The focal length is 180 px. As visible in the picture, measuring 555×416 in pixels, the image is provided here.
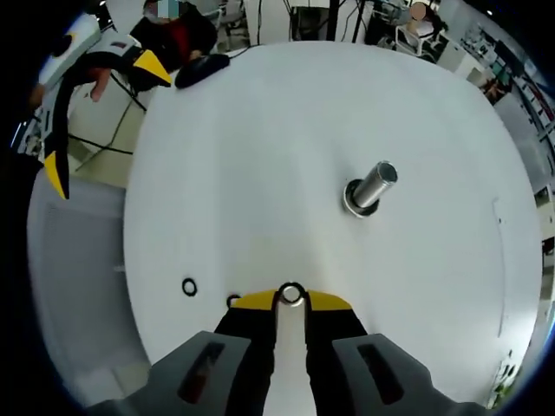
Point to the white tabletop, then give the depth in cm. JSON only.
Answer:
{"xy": [261, 156], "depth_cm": 18.8}

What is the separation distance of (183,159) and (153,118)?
141 mm

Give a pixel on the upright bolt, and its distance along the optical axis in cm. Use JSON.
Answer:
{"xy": [368, 185], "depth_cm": 12.3}

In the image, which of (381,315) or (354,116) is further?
(354,116)

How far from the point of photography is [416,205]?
0.17 meters

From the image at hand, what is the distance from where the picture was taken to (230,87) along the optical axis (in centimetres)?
22.7

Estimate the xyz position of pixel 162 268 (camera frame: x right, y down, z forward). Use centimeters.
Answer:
(-12.9, 5.9, 15.8)

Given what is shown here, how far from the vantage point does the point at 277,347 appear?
0.14 metres

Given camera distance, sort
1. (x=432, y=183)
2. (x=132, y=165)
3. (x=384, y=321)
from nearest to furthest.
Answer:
1. (x=384, y=321)
2. (x=432, y=183)
3. (x=132, y=165)

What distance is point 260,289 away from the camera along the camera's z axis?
0.499ft

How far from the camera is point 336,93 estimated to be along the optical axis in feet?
0.71

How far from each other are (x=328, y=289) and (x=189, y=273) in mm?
132

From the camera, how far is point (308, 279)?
153 millimetres

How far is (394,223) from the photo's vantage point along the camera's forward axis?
0.537 ft

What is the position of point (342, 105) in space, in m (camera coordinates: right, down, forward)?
(0.079, -0.144, 0.208)

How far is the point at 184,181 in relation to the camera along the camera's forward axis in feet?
0.60

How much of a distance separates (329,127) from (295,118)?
4.3 cm

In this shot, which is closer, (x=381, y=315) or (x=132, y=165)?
(x=381, y=315)

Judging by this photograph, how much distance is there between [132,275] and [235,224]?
0.498ft
